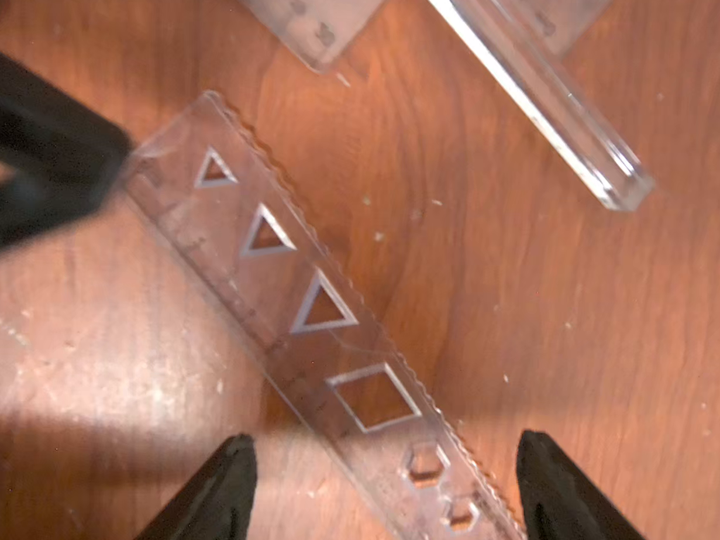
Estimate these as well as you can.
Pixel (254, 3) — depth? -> About 8.8 cm
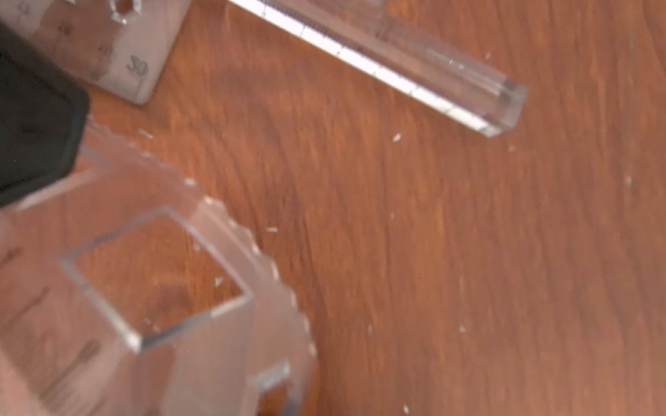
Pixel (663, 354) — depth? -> About 12.4 cm
